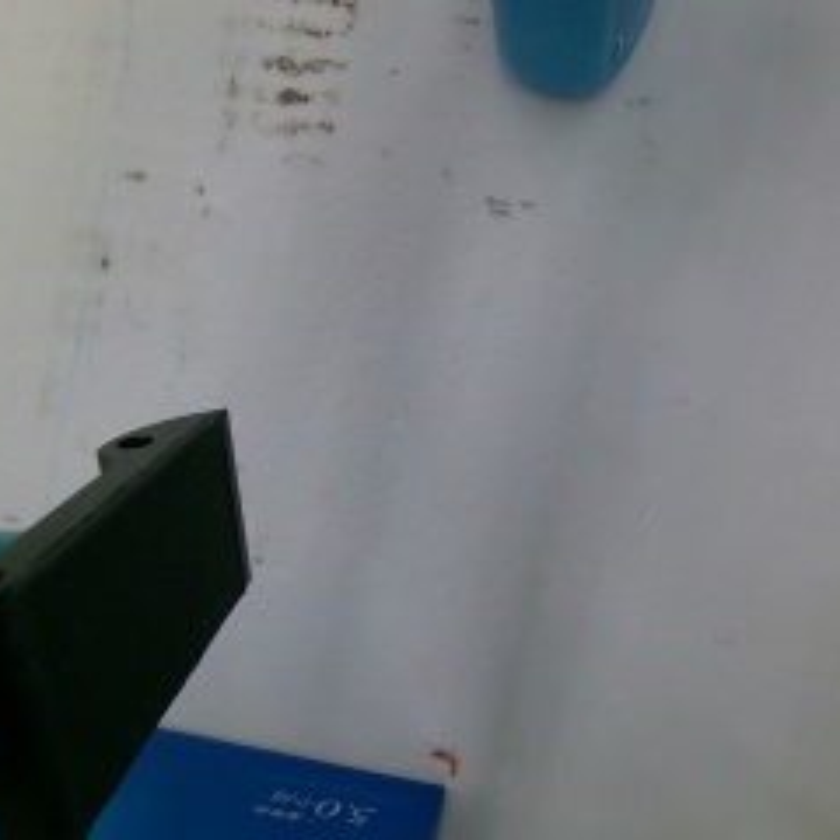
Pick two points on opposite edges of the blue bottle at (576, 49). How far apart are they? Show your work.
True span ~ 4.1 cm
Endpoints: (502, 49), (631, 49)
Apparent span = 631 - 502 = 129 px
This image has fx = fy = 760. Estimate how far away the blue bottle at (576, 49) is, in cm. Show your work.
Distance from the camera = focal length * true span / apparent span = 760 * 4.1 / 129 = 24.2 cm
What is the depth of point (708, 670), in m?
0.25
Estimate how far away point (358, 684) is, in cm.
25.7
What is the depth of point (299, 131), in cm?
25.9
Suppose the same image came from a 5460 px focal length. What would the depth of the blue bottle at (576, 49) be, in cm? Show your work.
Distance from the camera = focal length * true span / apparent span = 5460 * 4.1 / 129 = 173.5 cm
